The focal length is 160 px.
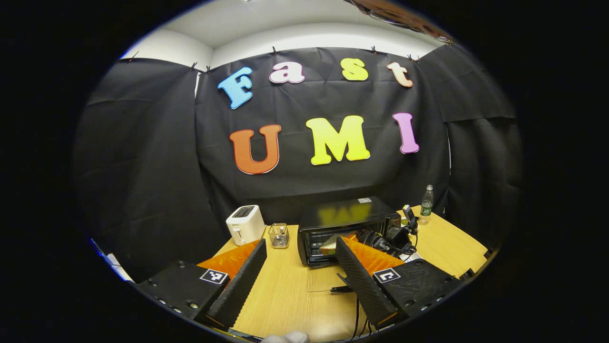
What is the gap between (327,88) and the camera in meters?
0.736

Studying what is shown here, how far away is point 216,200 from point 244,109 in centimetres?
63.9

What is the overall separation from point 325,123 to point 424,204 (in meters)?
0.662

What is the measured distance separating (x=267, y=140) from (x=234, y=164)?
0.233 meters

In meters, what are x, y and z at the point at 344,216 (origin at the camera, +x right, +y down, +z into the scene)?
(0.128, 0.145, 0.440)

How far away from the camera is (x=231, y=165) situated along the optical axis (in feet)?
2.563

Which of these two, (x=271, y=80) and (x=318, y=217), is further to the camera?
(x=271, y=80)

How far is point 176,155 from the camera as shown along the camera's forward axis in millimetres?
613

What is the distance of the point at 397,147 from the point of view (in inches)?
28.94

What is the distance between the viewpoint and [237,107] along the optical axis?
0.759 m

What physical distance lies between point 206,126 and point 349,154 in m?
0.868

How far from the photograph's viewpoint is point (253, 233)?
0.561 metres

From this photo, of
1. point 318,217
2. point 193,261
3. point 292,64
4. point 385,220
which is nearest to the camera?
point 385,220

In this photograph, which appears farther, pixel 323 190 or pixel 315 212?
pixel 323 190

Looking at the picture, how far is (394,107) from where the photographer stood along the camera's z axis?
0.711 metres

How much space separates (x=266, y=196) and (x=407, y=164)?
843 millimetres

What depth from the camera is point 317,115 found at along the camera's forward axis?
76.1cm

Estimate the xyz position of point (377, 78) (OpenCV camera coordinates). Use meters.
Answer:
(0.470, -0.685, 0.691)

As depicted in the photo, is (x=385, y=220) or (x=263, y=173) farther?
(x=263, y=173)

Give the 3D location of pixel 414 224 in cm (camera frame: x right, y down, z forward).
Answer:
(34.2, 17.4, 34.7)

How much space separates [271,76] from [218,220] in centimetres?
107.7

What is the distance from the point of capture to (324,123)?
756 millimetres

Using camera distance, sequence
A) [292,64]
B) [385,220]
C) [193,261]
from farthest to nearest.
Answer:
[292,64] → [193,261] → [385,220]
